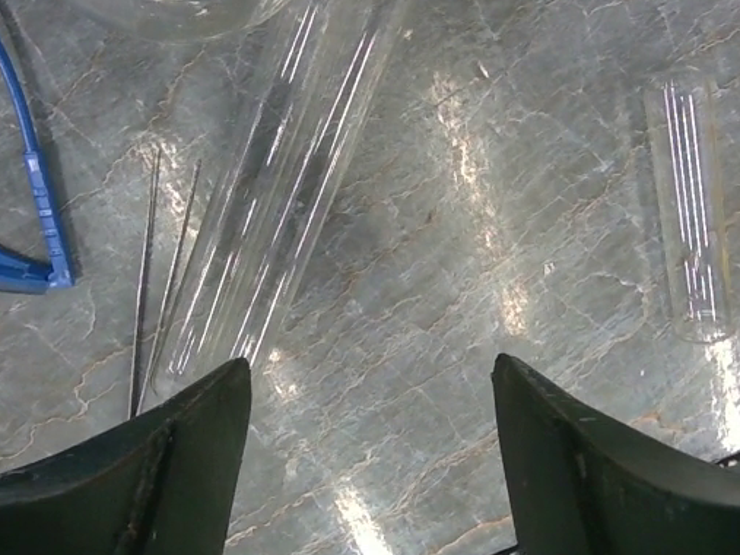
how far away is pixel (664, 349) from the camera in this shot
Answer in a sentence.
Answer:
The camera is 232 millimetres from pixel (664, 349).
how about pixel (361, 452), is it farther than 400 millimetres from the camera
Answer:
no
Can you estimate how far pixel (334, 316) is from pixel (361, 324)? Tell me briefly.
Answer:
10 millimetres or so.
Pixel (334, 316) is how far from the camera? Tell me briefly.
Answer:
Roughly 209 millimetres.
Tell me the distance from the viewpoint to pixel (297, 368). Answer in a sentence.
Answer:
Pixel (297, 368) sits about 213 millimetres away.
